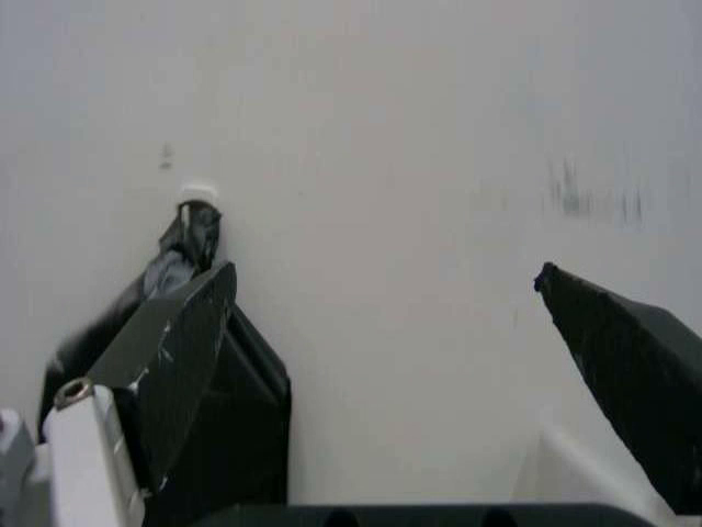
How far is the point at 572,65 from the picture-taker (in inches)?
19.31

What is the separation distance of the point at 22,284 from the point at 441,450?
0.60 meters

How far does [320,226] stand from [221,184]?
0.14m

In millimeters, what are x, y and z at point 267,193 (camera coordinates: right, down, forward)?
(-110, -75, 492)

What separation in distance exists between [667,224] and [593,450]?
251mm

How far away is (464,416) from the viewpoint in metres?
0.48

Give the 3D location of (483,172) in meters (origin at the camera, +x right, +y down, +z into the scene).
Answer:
(0.186, -0.096, 0.487)

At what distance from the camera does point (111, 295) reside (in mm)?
493

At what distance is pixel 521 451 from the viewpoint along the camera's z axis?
475mm

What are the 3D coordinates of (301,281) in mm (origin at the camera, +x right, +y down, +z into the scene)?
(-62, 16, 487)

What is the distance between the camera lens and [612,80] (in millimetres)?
489

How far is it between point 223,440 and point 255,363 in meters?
0.08

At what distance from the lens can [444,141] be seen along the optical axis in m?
0.49

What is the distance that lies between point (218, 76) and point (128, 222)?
0.20m

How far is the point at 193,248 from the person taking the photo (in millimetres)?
449

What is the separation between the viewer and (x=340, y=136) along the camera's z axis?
49.3 cm

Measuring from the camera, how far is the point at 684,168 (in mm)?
484

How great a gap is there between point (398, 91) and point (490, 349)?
0.29 metres
